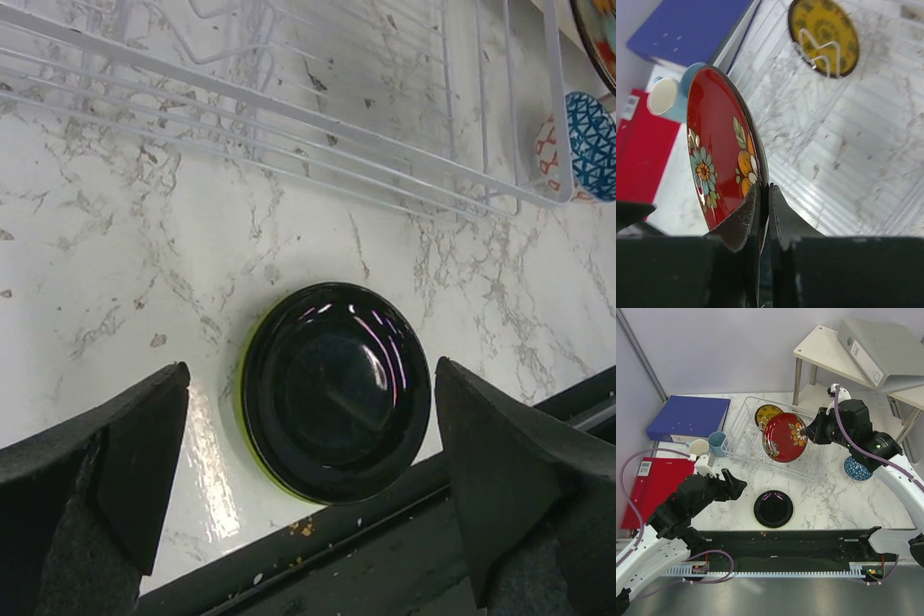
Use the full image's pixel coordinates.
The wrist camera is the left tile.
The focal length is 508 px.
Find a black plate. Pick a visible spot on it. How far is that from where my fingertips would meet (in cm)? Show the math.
Where the fingertips would meet: pixel (310, 375), depth ≈ 14.9 cm
Black plate: pixel (341, 413), depth ≈ 35.8 cm
Forward = object depth - fingertip depth = 35.8 - 14.9 = 20.9 cm
Right of the fingertips ≈ 2.0 cm
Down from the fingertips ≈ 5.4 cm
Straight-line distance = √(forward² + right² + down²) = √(20.9² + 2.0² + 5.4²) = 21.7 cm
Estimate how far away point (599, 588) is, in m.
0.066
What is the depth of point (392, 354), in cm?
37.4
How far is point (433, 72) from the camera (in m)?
0.487
